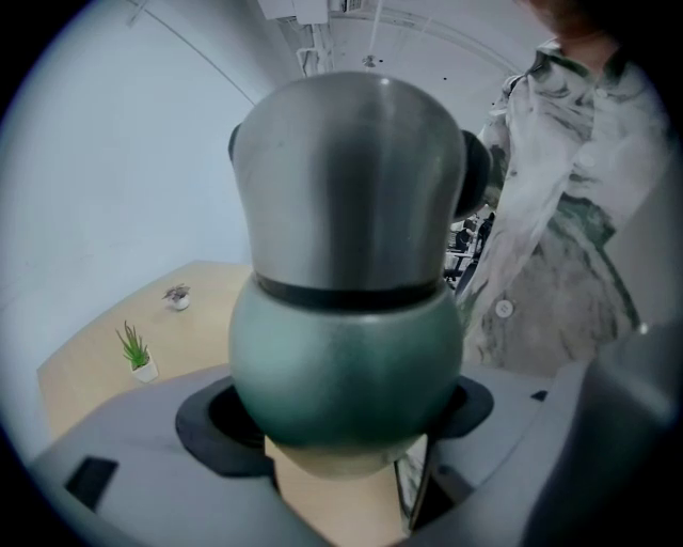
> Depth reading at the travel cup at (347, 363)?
8 cm.
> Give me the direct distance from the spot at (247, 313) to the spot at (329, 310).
5 cm.
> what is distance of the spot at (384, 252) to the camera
8 cm.
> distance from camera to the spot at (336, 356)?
8 cm.
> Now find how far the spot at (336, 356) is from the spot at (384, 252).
6 cm.
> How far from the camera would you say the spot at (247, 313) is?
8 cm.
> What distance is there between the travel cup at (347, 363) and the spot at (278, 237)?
8 cm.
